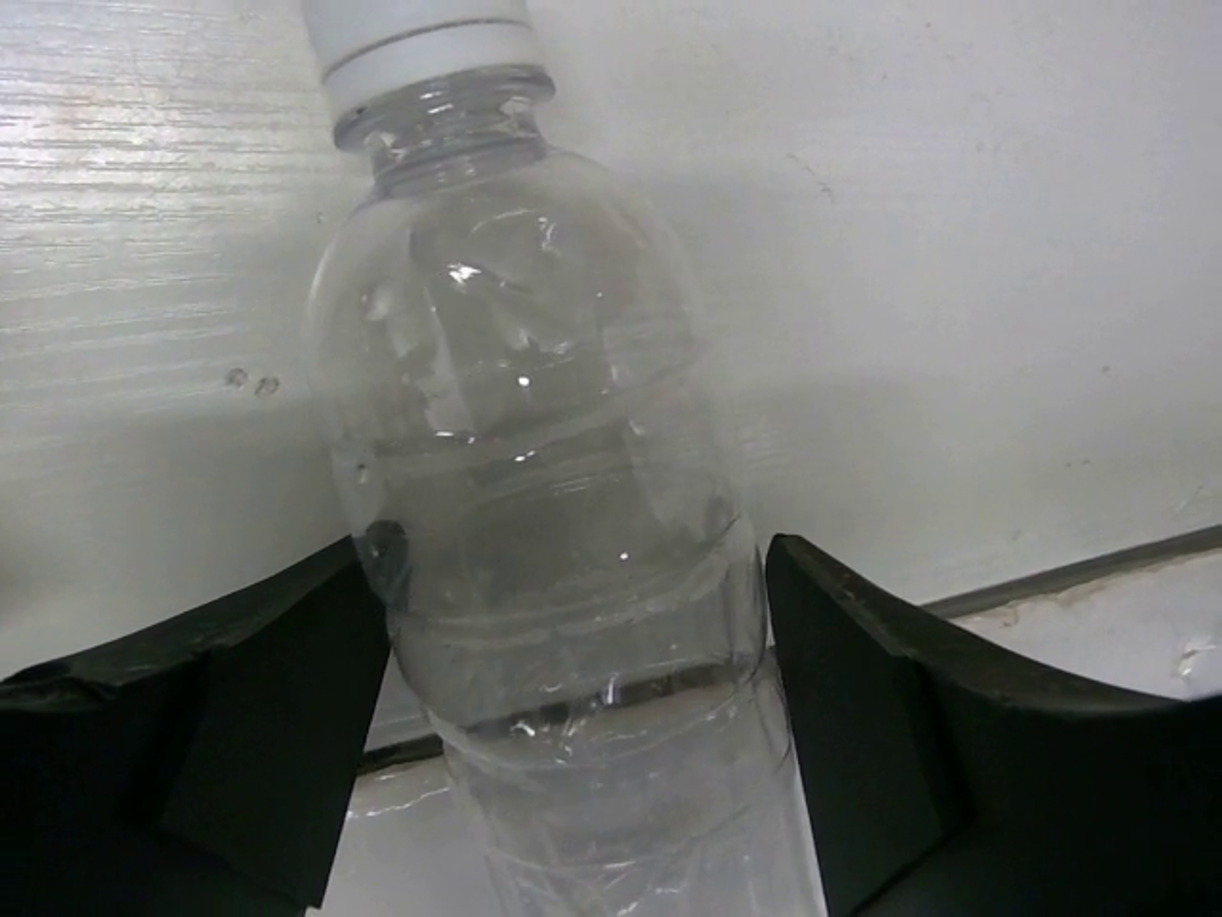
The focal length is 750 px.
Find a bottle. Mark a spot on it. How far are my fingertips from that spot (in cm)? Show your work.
Where the fingertips would meet: at (580, 549), depth ≈ 14.9 cm
Bottle: at (554, 533), depth ≈ 14.6 cm
Forward = object depth - fingertip depth = 14.6 - 14.9 = -0.3 cm
Right of the fingertips ≈ -0.5 cm
Down from the fingertips ≈ -0.3 cm
Distance = sqrt(forward^2 + right^2 + down^2) = sqrt((-0.3)^2 + (-0.5)^2 + (-0.3)^2) = 0.7 cm
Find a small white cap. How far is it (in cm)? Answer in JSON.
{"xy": [375, 46], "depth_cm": 12.5}
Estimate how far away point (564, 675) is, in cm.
15.5
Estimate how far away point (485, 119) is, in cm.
13.1
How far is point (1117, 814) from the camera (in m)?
0.051
